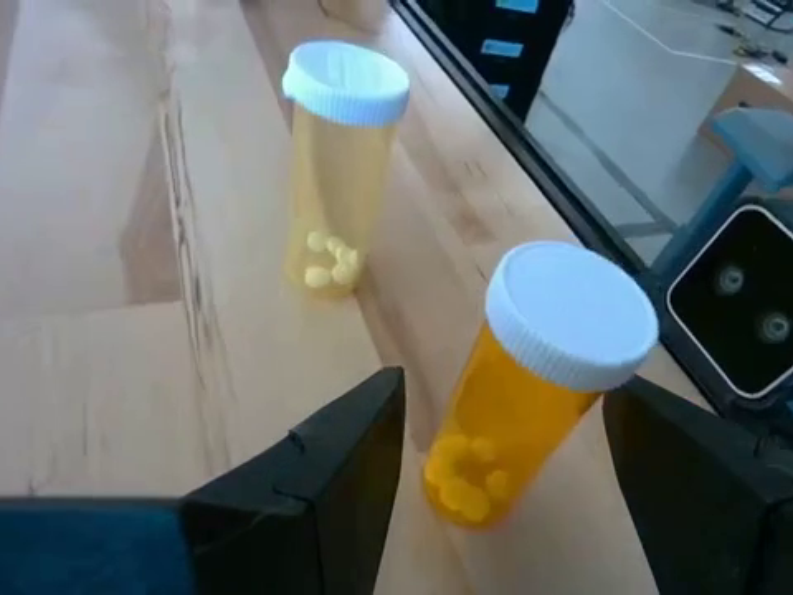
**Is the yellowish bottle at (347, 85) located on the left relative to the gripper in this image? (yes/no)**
yes

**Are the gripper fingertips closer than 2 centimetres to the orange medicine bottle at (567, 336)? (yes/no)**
no

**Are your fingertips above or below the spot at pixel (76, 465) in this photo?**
above

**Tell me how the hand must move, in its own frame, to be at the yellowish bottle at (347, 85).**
left 3.5 centimetres, up 6.0 centimetres, forward 2.6 centimetres

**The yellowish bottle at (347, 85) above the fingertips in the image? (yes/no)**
yes

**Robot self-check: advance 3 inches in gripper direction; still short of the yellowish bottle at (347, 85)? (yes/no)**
no

